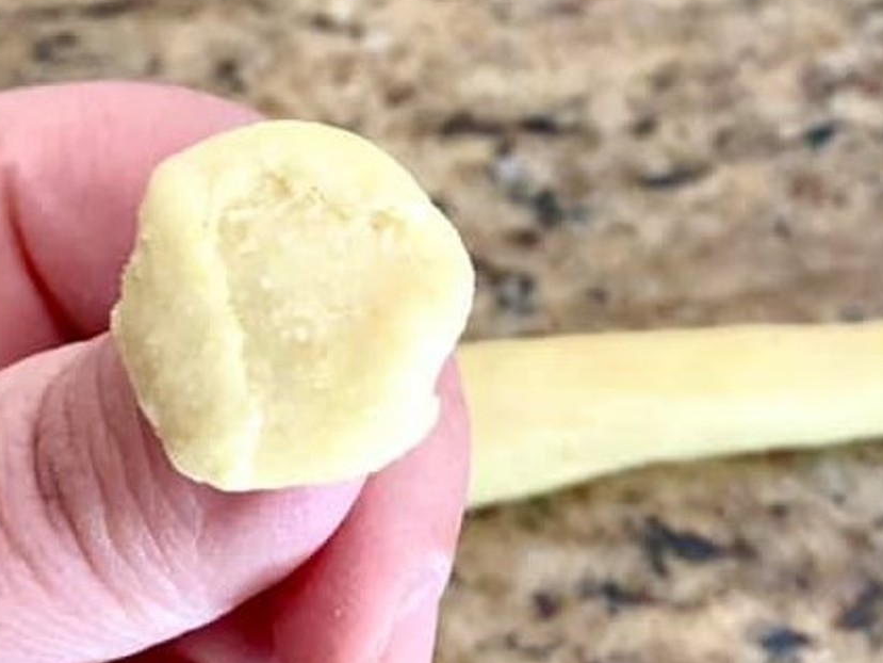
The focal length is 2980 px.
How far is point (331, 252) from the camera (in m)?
0.204
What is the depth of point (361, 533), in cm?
25.0
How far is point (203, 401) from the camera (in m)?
0.201
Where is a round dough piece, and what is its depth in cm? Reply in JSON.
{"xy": [288, 307], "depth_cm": 20.3}
